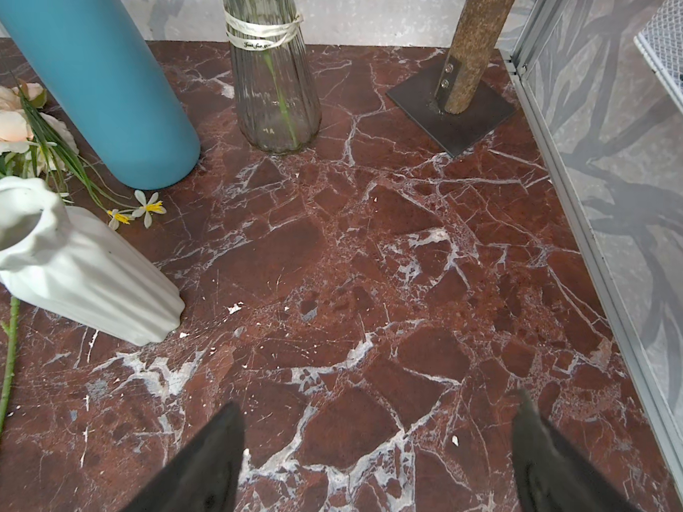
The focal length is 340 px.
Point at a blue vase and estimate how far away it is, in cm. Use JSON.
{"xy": [125, 84], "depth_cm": 29.7}
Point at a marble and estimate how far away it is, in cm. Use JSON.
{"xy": [378, 271], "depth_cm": 38.5}
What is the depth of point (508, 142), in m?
0.496
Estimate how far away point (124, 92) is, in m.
0.301
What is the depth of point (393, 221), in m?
0.417
